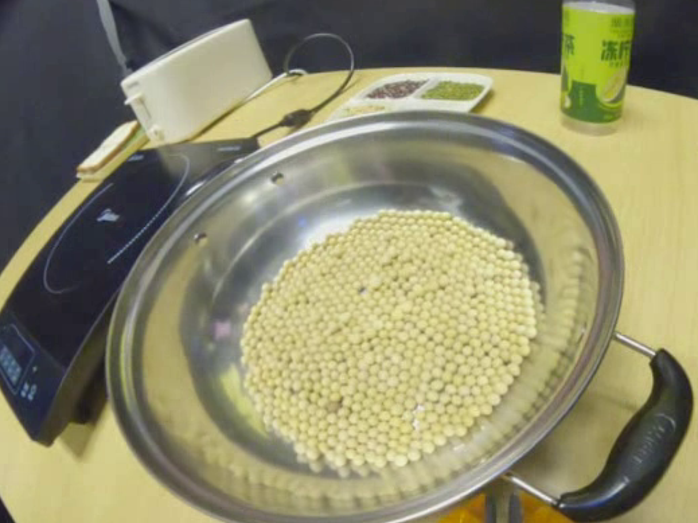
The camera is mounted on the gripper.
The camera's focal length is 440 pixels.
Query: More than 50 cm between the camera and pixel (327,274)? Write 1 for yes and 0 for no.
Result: 0
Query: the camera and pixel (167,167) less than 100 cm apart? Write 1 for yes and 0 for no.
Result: 1
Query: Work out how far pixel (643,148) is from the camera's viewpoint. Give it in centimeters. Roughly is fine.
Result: 33 cm
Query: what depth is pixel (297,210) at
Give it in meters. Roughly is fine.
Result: 0.31 m
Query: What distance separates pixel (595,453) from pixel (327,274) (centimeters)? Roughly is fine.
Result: 20 cm
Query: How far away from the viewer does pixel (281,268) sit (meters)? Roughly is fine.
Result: 0.31 m
